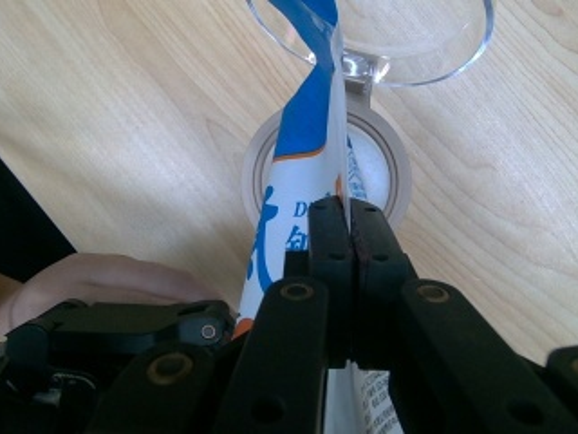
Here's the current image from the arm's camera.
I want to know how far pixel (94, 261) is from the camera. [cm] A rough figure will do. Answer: 19
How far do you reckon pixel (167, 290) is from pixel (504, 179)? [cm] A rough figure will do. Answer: 22
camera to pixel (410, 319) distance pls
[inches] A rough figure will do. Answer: 3
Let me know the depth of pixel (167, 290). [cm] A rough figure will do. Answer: 18
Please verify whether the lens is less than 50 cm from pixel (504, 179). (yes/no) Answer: Yes
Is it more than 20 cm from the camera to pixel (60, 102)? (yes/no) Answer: Yes
